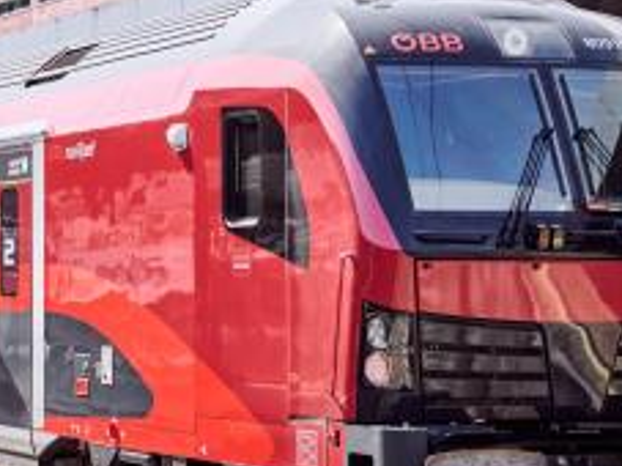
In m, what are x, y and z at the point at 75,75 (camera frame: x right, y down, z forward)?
(-1.65, -1.11, 13.12)

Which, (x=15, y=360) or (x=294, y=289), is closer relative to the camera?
(x=294, y=289)

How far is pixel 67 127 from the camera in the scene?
12785mm

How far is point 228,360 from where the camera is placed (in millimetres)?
10818

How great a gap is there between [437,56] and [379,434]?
227 cm

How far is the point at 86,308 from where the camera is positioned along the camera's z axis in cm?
1241

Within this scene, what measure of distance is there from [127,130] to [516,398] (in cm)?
326

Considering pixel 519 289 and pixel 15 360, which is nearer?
pixel 519 289

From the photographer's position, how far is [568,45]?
11.0m

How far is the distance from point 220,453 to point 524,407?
5.94ft

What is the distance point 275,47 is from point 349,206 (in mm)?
1336

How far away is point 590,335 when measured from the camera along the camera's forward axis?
10.4m

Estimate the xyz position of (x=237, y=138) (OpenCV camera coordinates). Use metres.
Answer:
(-0.43, -0.55, 10.93)

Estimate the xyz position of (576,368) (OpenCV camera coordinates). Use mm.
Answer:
(1423, 731, 10353)

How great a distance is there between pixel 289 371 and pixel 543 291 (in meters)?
1.43

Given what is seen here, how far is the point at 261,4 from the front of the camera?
37.4ft

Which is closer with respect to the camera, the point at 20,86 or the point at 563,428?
the point at 563,428

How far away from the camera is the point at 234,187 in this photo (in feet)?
35.6

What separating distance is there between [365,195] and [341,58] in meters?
0.89

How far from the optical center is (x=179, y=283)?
11270 mm

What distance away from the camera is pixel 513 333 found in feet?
33.4
